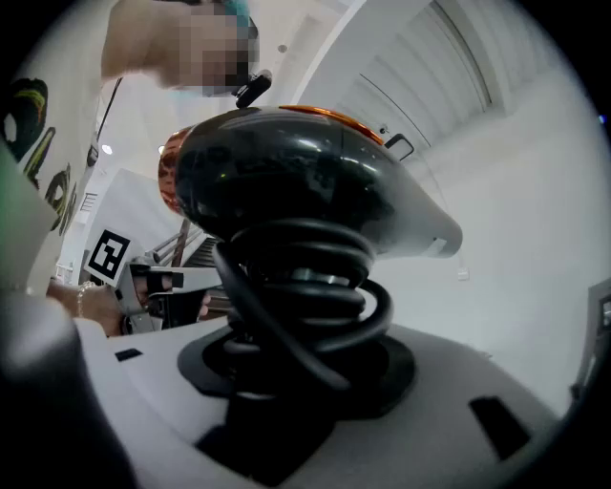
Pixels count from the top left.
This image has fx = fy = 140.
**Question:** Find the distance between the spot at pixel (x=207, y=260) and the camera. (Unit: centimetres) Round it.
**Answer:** 348 cm

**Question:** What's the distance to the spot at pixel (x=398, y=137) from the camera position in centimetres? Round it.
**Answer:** 80 cm

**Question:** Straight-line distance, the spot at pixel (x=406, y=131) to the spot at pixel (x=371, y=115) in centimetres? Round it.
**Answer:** 39 cm

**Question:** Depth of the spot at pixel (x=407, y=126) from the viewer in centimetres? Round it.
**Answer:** 95 cm

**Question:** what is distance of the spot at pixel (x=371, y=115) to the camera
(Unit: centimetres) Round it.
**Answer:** 94 cm

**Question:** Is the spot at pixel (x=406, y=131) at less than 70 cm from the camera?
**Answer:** No

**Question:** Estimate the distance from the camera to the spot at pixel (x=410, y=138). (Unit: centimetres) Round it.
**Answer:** 106 cm

